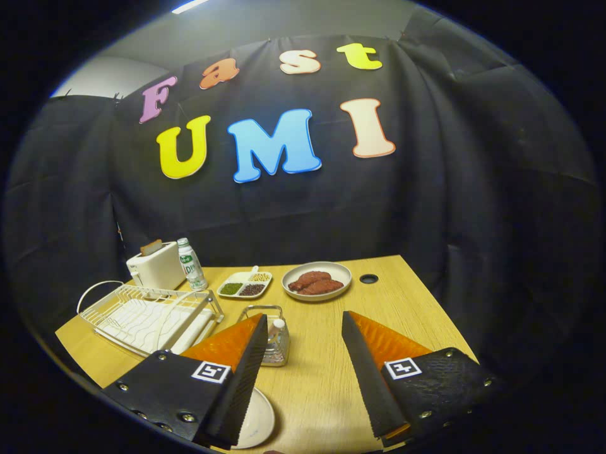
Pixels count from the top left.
* **the table located at <332, 378>-the spot at pixel <235, 87> closer to camera:** the table located at <332, 378>
* **viewer distance to the spot at pixel <240, 93>:** 689 millimetres
* **real distance the spot at pixel <180, 185> to the table located at <332, 378>:** 948 millimetres
